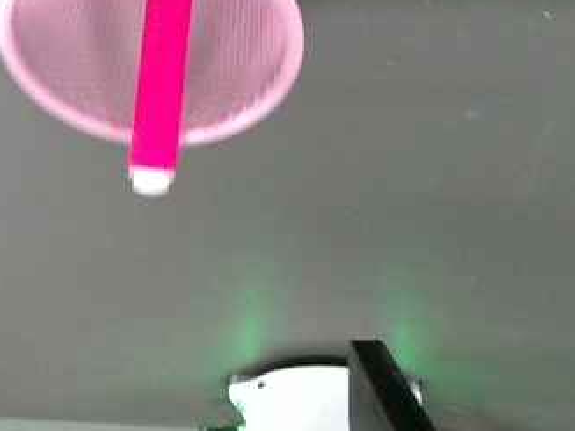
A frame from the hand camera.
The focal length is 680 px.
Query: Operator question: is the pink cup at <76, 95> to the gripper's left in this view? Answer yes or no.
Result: yes
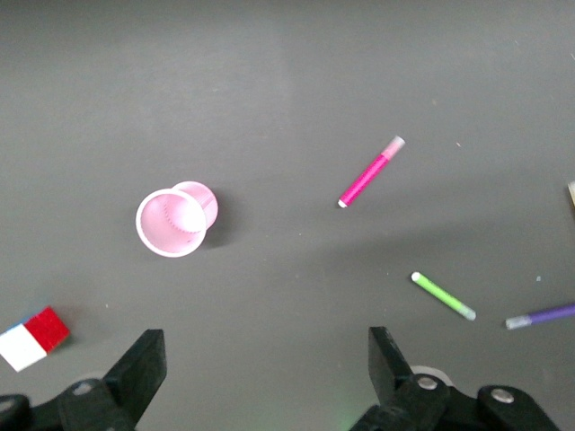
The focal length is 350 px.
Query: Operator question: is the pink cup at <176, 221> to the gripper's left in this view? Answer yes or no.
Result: yes
